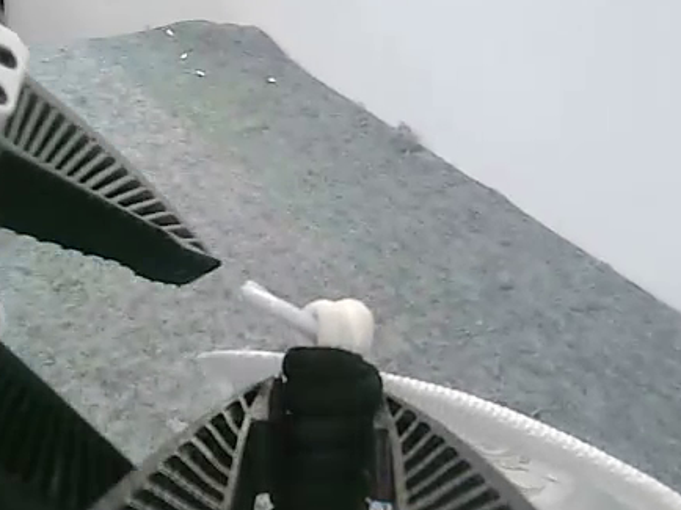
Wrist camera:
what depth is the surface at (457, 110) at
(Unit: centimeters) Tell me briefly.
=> Roughly 60.5 cm.
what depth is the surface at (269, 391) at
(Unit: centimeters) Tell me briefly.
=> Roughly 12.4 cm.
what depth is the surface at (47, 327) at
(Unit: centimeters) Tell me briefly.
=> Roughly 36.7 cm.
